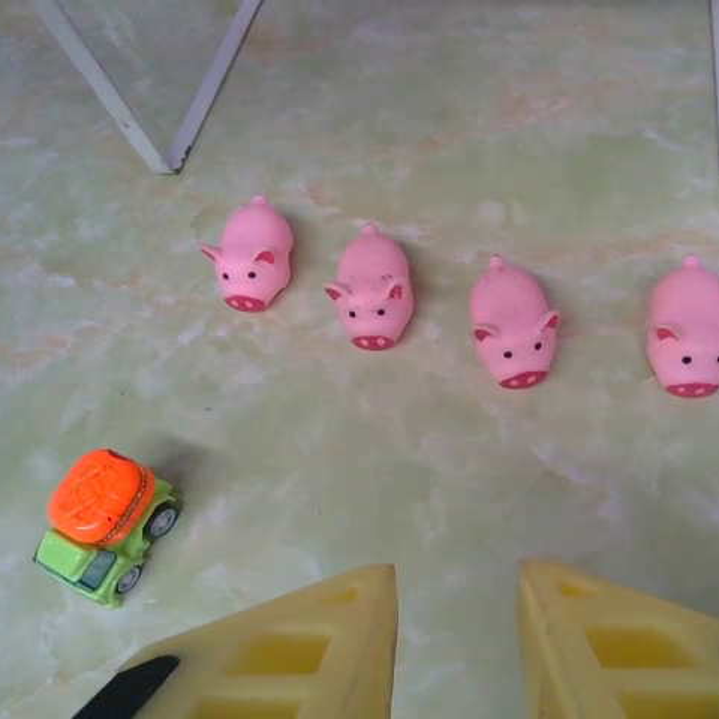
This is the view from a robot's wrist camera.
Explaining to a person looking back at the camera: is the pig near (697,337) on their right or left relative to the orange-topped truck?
left
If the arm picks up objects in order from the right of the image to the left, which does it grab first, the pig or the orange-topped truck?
the pig
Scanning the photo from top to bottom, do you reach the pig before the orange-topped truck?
yes
